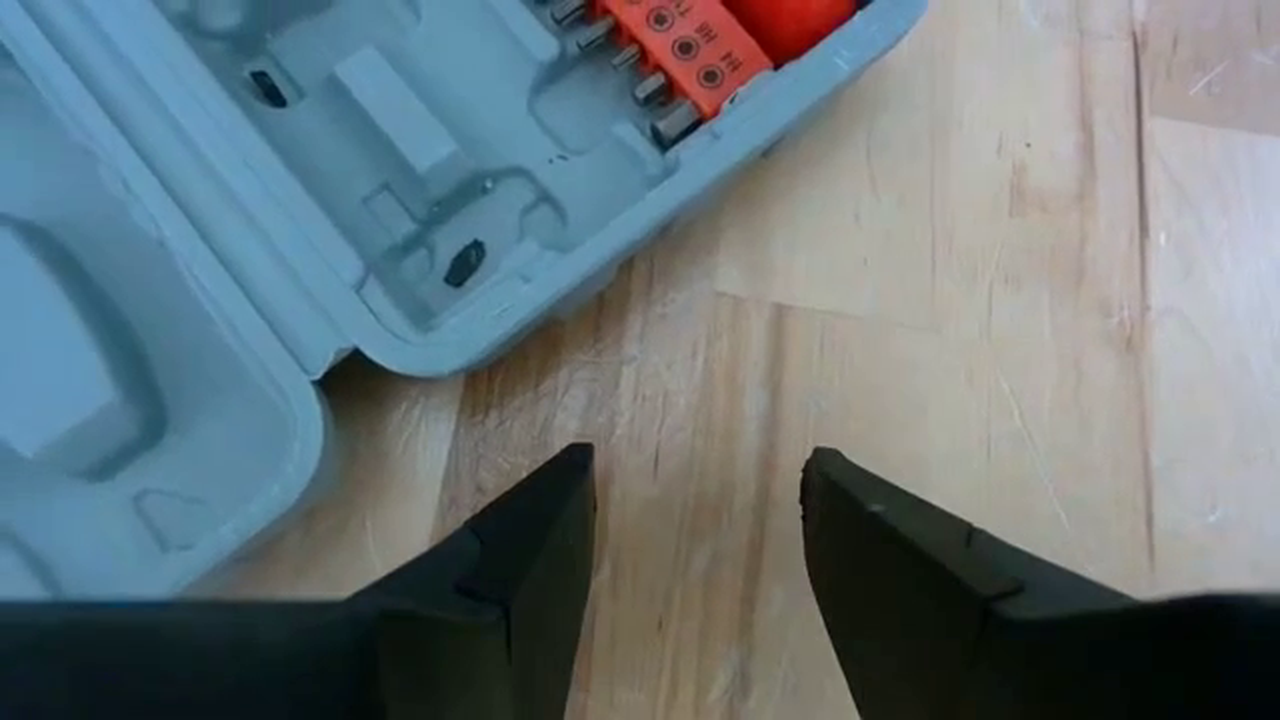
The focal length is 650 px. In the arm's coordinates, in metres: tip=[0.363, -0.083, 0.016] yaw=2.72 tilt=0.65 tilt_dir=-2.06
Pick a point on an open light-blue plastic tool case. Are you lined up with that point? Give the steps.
Open light-blue plastic tool case: pixel (299, 239)
Going straight down, the gripper lands at: (696, 488)
Gap right in the image ≈ -0.065 m
Gap up in the image ≈ 0.035 m
Image right, in the arm's axes = (cos(yaw), sin(yaw)) = (cos(2.72), sin(2.72)) = (-0.912, 0.409)
Image up, in the arm's axes = (-sin(yaw), cos(yaw)) = (-0.409, -0.912)
Move = gap right · image right + gap up · image up = -0.065 · (-0.912, 0.409) + 0.035 · (-0.409, -0.912) = (0.045, -0.059) m
Target = tip + move = (0.363, -0.083) + (0.045, -0.059) = (0.408, -0.142) m
Distance to move = √(0.045² + (-0.059)²) = 0.074 m
Lined up (within 0.02 m)? 0.074 ≥ 0.02, so no
